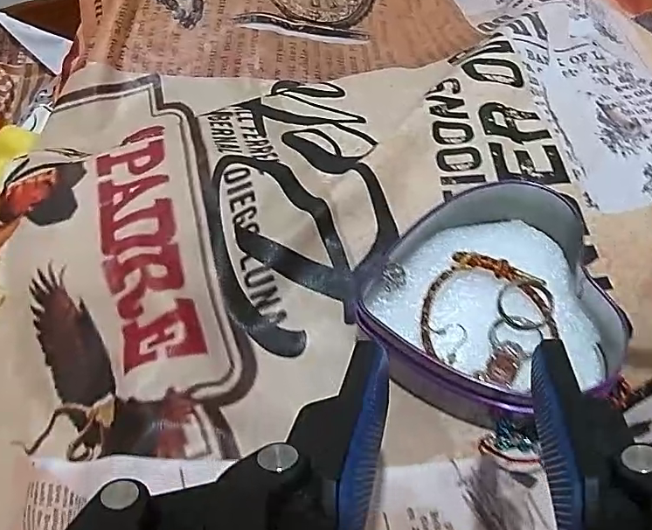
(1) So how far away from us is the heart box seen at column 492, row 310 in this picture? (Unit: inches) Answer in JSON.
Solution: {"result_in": 7.8}
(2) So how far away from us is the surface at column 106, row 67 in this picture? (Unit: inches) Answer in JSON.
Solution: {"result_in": 15.1}
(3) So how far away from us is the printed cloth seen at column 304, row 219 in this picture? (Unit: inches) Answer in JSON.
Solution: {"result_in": 9.5}
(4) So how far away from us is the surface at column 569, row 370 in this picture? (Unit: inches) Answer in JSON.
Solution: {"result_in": 4.0}
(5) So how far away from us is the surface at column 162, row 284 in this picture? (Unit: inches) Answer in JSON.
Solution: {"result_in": 8.7}
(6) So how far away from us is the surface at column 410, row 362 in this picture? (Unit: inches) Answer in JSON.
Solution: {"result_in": 7.6}
